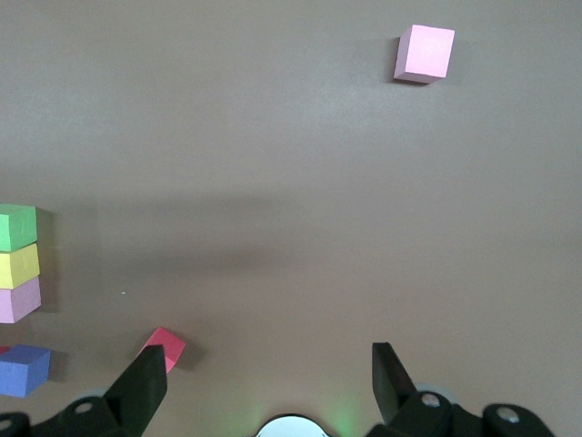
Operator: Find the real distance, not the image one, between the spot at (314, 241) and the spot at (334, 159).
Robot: Approx. 0.142 m
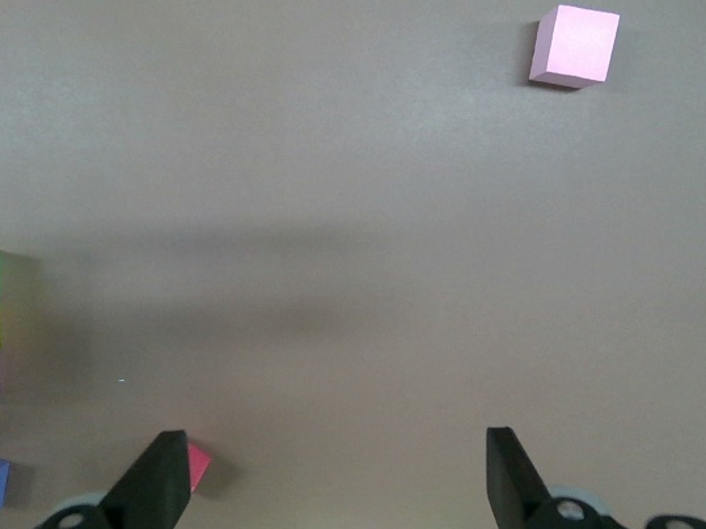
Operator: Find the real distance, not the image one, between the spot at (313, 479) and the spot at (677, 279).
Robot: Approx. 0.497 m
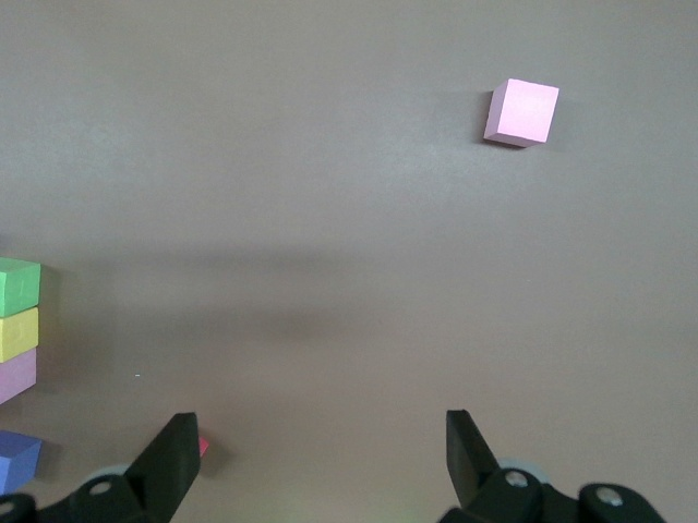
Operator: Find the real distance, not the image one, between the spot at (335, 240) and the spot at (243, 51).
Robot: Approx. 0.270 m
